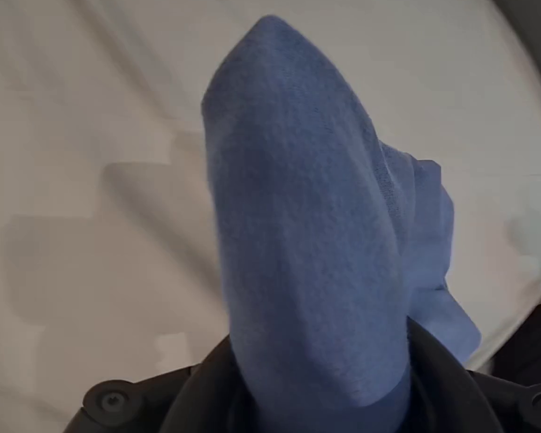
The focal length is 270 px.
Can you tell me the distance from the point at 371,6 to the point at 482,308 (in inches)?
15.62

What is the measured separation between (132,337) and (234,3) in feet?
0.861

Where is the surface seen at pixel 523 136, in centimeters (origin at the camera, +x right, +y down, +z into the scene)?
(47.8, -14.4, 33.3)

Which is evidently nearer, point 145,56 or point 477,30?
point 145,56

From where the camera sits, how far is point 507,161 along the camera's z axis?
28.6 centimetres

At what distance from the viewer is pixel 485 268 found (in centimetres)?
23.5

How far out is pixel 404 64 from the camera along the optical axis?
0.796 feet

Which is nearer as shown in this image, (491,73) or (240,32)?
(240,32)

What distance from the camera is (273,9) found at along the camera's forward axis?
0.198m

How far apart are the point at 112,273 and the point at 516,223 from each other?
1.514 feet

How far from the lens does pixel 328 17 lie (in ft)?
0.716

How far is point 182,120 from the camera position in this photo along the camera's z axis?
0.534 ft

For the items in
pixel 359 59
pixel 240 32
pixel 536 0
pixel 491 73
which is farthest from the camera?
pixel 536 0

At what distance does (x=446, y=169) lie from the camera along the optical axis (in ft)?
0.764

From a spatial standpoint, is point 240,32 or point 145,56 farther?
point 240,32

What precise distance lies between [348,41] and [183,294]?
0.262 meters

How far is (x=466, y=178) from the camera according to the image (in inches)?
9.47

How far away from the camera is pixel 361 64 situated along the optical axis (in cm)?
21.9

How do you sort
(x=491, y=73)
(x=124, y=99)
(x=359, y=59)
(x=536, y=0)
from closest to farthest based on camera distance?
(x=124, y=99), (x=359, y=59), (x=491, y=73), (x=536, y=0)

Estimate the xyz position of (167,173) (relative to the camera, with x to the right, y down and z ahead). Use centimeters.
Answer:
(-6.4, -2.4, 15.7)

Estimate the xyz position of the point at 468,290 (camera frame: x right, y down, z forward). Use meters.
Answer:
(0.201, 0.087, 0.221)

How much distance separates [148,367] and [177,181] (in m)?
0.114

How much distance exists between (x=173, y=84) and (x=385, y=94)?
191 mm
